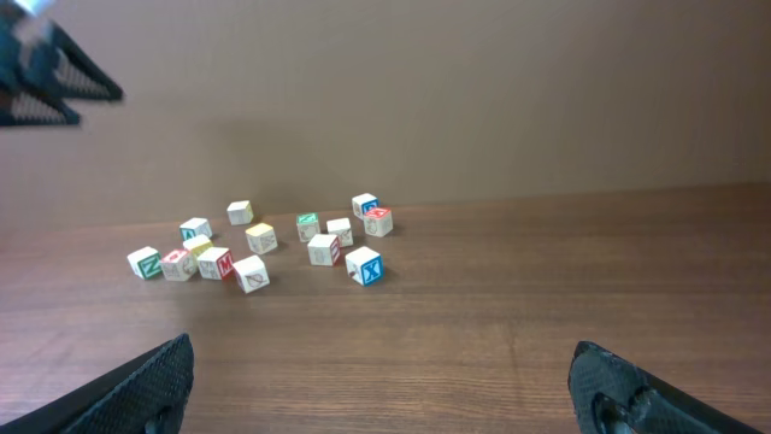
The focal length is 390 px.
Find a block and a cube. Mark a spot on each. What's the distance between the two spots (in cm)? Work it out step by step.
Block: at (363, 259), depth ≈ 44.7 cm
Cube: at (325, 242), depth ≈ 49.7 cm
Offset in the image plane ≈ 5.2 cm
Depth offset = 49.7 - 44.7 = 5.0 cm
Total distance = √(offset in the image plane² + depth offset²) = √(5.2² + 5.0²) = 7.2 cm
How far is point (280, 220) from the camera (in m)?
0.641
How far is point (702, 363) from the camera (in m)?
0.307
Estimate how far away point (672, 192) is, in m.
0.581
